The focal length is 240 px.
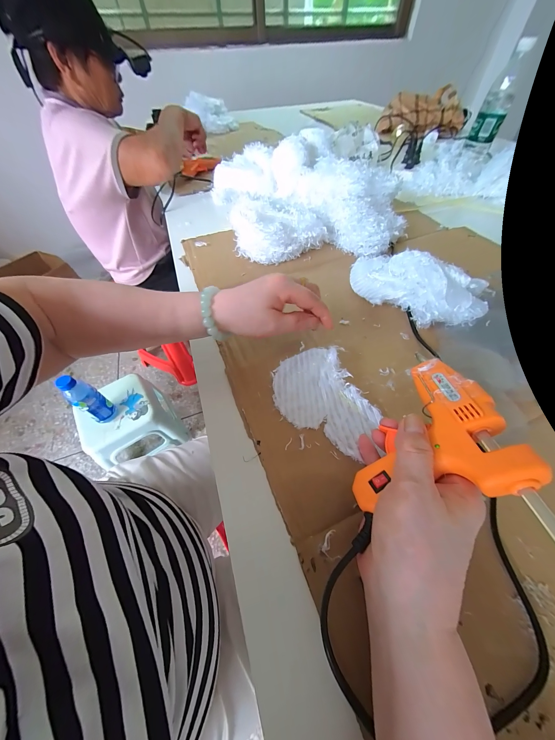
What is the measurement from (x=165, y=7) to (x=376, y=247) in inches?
93.93

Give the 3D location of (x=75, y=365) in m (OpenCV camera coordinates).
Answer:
(-1.114, -0.024, 1.319)

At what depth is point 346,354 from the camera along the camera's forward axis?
0.974ft

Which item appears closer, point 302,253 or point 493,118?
point 302,253

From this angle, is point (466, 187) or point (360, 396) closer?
point (360, 396)

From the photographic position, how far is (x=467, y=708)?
10.8cm

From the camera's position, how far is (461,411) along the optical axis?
0.171 meters

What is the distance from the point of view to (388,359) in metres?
0.298

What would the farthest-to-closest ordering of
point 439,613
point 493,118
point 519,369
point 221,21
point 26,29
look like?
point 221,21
point 493,118
point 26,29
point 519,369
point 439,613

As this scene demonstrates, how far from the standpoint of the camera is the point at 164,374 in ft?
4.173

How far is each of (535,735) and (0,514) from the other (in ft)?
1.113

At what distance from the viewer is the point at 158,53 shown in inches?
56.41

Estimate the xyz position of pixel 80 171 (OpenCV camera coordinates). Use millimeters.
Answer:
(-527, -532, 639)

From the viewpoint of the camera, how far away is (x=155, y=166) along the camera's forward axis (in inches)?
21.83

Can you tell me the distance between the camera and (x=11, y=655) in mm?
121

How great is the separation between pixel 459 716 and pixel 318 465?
0.142 meters

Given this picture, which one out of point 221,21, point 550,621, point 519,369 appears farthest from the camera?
point 221,21

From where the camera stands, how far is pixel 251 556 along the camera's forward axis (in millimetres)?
388

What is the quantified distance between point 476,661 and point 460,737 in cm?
8.1

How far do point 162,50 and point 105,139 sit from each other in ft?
5.329

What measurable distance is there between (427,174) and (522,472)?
2.423ft

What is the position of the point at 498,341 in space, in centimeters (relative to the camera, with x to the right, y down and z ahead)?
(27.7, -3.5, 29.9)

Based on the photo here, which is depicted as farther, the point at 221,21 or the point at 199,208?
the point at 221,21
